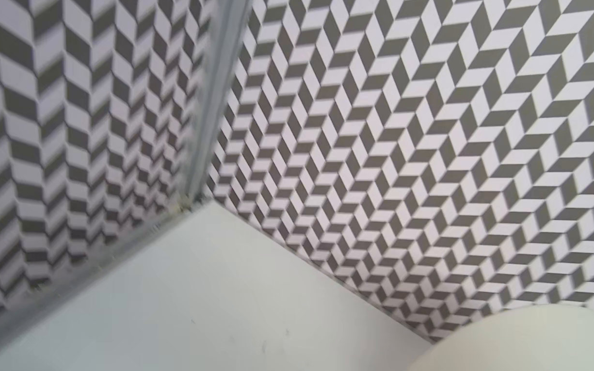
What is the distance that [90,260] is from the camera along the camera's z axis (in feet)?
1.377

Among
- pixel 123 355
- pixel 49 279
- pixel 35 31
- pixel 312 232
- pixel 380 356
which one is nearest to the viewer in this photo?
pixel 35 31

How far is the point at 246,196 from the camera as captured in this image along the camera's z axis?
0.563 meters

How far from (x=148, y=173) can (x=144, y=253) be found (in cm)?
10.9

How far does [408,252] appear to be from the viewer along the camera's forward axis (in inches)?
19.57

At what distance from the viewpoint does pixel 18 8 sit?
25.4 centimetres

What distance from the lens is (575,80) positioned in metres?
0.370

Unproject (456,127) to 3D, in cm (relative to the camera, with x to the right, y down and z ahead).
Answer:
(20.1, -6.4, 42.2)

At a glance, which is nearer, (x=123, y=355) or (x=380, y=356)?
(x=123, y=355)

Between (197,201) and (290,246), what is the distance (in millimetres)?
178

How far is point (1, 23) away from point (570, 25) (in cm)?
49.7

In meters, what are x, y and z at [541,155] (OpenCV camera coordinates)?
(0.299, -0.032, 0.401)

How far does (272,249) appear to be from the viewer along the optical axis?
0.552 metres

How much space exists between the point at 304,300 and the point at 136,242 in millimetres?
257

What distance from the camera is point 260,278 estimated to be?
0.487 meters

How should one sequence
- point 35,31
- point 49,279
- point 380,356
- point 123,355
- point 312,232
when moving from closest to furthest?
1. point 35,31
2. point 123,355
3. point 49,279
4. point 380,356
5. point 312,232

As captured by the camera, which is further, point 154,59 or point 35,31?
point 154,59

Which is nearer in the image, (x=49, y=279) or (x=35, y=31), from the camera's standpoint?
(x=35, y=31)

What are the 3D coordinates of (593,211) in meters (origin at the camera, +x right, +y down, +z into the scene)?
(0.375, 0.032, 0.402)

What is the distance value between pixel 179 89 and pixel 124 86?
0.334 feet

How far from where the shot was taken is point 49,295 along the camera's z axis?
1.154 feet

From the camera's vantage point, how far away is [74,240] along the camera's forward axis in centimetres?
39.4

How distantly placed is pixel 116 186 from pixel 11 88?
0.177m
